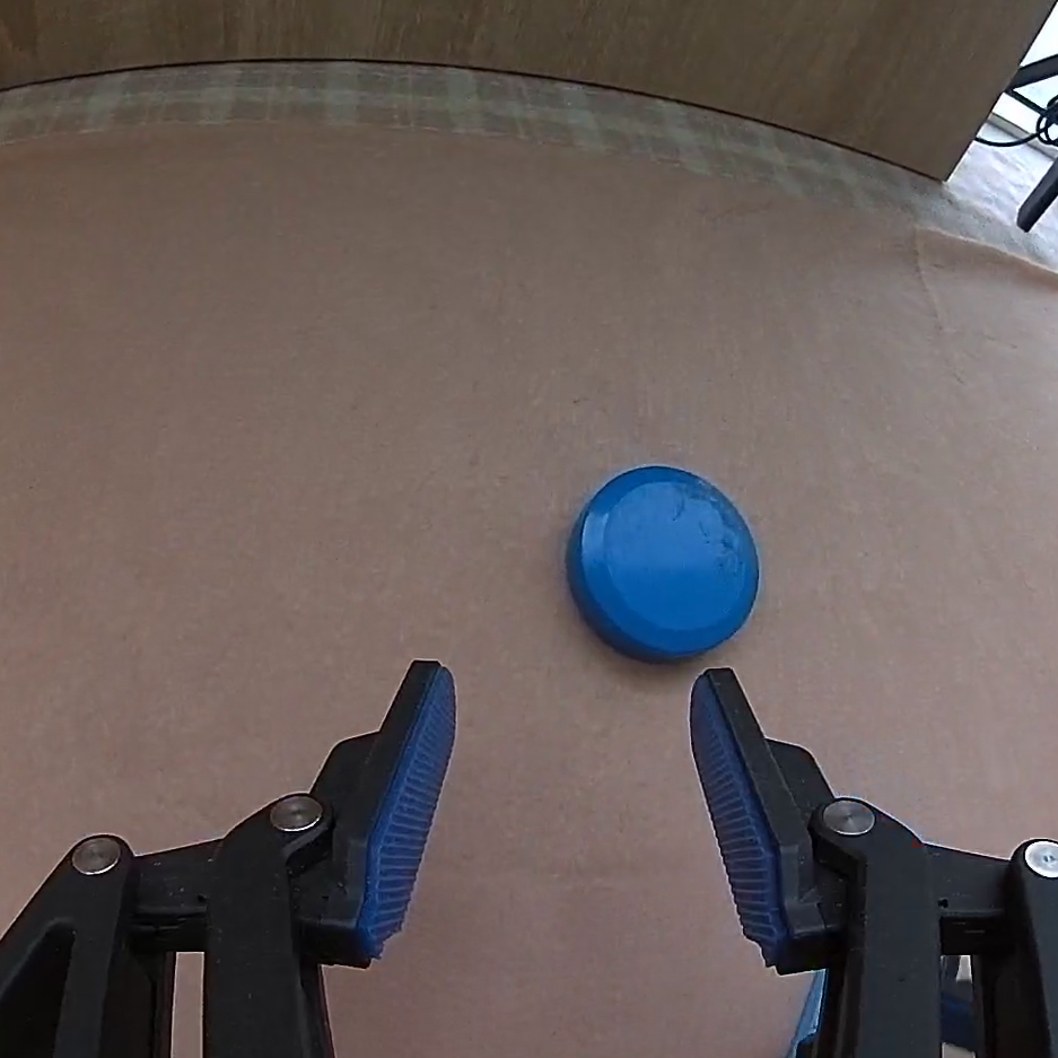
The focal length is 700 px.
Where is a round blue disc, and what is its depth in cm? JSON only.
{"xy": [659, 545], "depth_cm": 17.2}
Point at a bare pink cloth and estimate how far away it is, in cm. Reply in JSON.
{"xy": [107, 464], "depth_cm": 14.8}
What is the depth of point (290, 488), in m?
0.162
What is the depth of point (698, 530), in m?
0.177
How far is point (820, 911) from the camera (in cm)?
6.3
